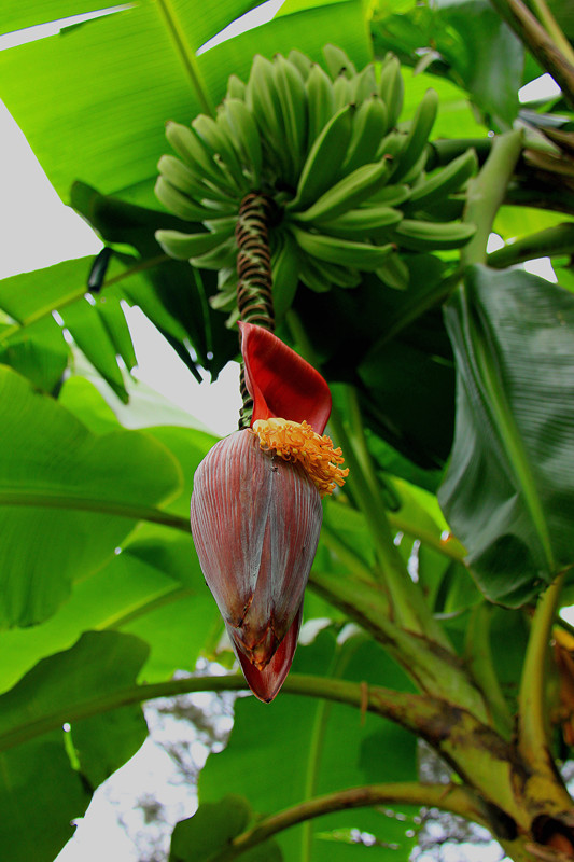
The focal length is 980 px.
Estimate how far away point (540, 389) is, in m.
1.007
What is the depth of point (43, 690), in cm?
122.3
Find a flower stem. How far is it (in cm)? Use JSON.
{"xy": [252, 278], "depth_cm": 91.1}
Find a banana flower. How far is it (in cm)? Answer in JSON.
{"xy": [265, 508], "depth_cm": 76.0}
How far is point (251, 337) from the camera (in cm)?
79.6
